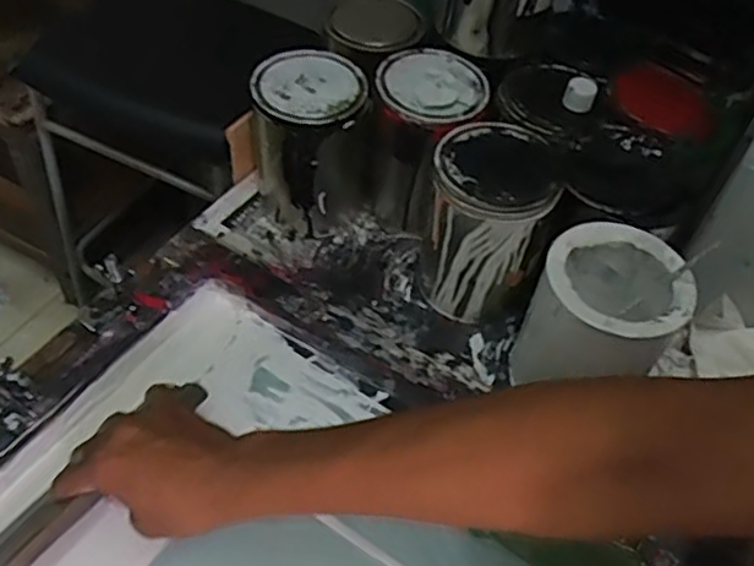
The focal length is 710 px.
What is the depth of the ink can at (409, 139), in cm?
70.9
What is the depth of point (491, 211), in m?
0.590
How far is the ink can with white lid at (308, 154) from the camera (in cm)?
70.2
